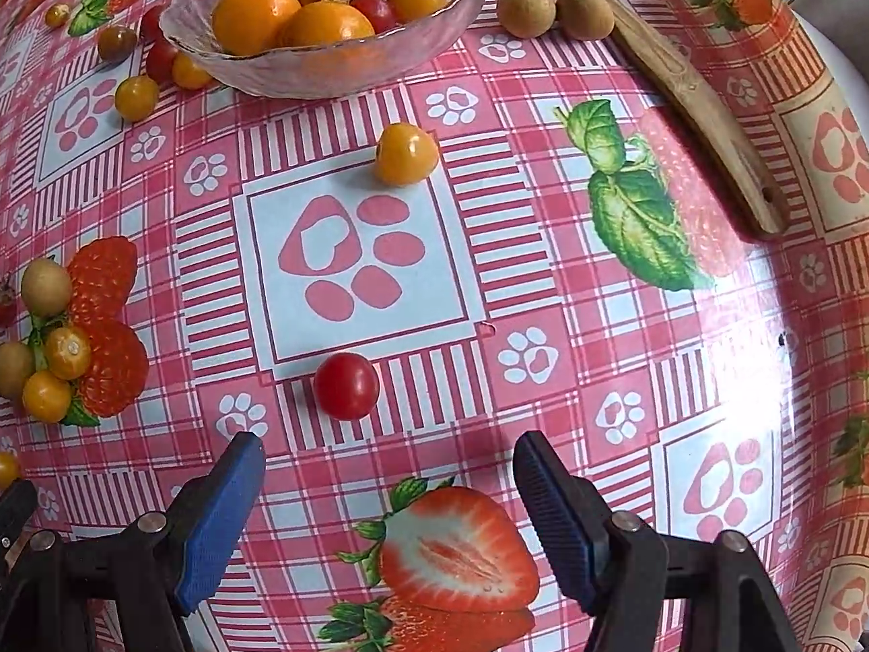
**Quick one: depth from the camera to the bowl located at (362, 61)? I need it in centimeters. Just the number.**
10.1

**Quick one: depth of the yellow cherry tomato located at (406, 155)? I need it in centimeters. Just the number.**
12.0

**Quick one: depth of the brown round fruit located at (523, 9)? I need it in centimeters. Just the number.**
12.0

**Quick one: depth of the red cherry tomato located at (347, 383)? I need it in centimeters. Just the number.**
11.6

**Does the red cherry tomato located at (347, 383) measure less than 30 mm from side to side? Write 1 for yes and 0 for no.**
1

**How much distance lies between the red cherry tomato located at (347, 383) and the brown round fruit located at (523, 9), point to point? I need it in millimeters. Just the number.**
155

